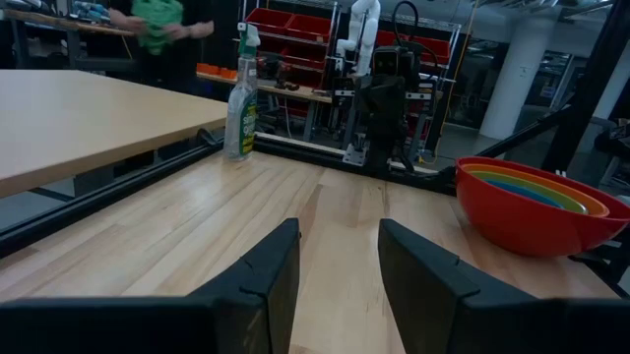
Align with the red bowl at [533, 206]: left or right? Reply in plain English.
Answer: Measured against the claw, the red bowl at [533, 206] lies right.
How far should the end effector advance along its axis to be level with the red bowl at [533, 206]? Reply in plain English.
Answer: Depth-wise, along the approach, the red bowl at [533, 206] lies in front of the fingers by 30.4 centimeters.
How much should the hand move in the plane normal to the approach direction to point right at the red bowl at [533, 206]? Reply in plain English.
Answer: Aligning the claw with the red bowl at [533, 206] in the gripper's frame takes 28.8 centimeters right and 12.8 centimeters down.
